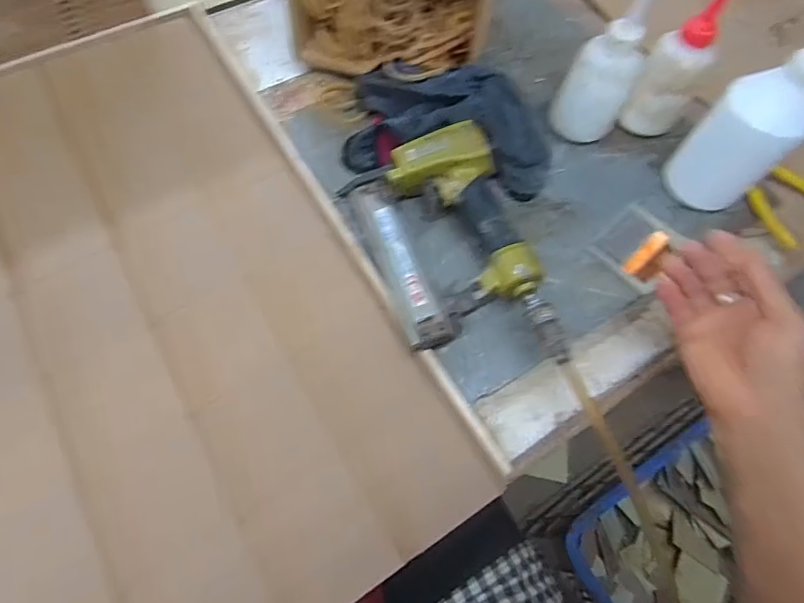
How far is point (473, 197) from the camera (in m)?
0.417
